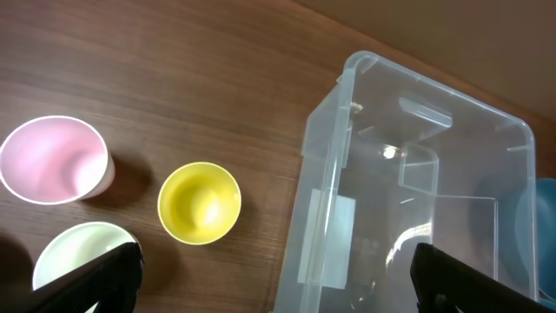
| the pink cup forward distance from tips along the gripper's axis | 19 centimetres |
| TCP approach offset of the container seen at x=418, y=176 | 32 centimetres |
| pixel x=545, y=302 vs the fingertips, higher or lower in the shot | lower |
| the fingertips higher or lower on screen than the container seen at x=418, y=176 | lower |
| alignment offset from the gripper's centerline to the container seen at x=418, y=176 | right by 22 centimetres and down by 15 centimetres |
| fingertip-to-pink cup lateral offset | left by 23 centimetres |
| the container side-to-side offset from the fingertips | right by 22 centimetres |
